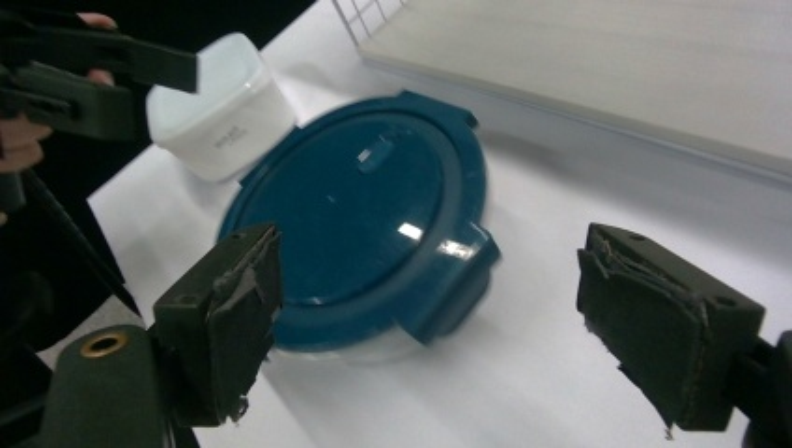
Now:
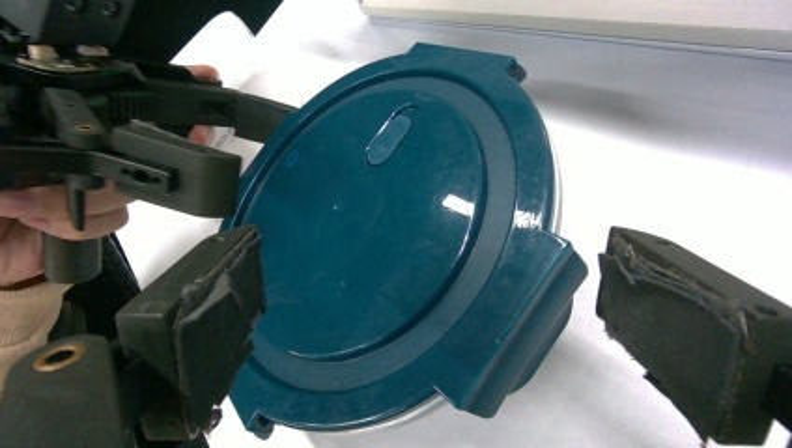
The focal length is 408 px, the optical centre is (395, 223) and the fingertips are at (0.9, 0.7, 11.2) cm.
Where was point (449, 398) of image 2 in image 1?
[400, 324]
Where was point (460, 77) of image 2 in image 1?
[434, 120]
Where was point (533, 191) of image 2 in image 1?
[472, 201]
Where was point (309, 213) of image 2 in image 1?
[309, 203]
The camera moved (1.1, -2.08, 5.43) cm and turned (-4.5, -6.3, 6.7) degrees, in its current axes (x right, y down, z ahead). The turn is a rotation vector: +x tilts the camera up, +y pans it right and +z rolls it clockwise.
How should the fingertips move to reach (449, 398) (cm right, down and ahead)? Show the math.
Match in image 1: (400, 324)
Lens distortion: small
Corrected for the turn = (400, 324) rotated by (4.5, 6.3, -6.7) degrees = (454, 287)
Shift in y = 287 - 398 = -111 px
Pixels from centre = 287 - 223 = 64 px
Depth = (focal length * move down - pixels from centre * move ahead) / shift = (408 * (-2.08) - 64 * 5.43) / (-111) = (-848.64 - 347.52) / (-111) = -1196.16 / (-111) = 10.8 cm
Right of the camera = (x - centre x) * depth / focal length = (449 - 395) * 10.8 / 408 = 1.4 cm
Down from the camera = (y - centre y) * depth / focal length = (398 - 223) * 10.8 / 408 = 4.6 cm
Offset = (right, down, depth) - fingertips = (1.4, 4.6, 10.8) - (0.9, 0.7, 11.2) = (0.5, 3.9, -0.4) cm
Would closing now pinch that exact spot? no
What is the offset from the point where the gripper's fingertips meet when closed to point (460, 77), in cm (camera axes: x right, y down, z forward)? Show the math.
Match in image 1: (434, 120)
Lens distortion: small
Corrected for the turn = (434, 120) rotated by (4.5, 6.3, -6.7) degrees = (467, 77)
Shift in x = 467 - 460 = 7 px, too small to triangulate
Estimated depth ~ 14.4 cm
Right of the camera = (x - centre x) * depth / focal length = (460 - 395) * 14.4 / 408 = 2.3 cm
Down from the camera = (y - centre y) * depth / focal length = (77 - 223) * 14.4 / 408 = -5.2 cm
Offset = (right, down, depth) - fingertips = (2.3, -5.2, 14.4) - (0.9, 0.7, 11.2) = (1.4, -5.9, 3.2) cm
Would closing now pinch that exact spot? no
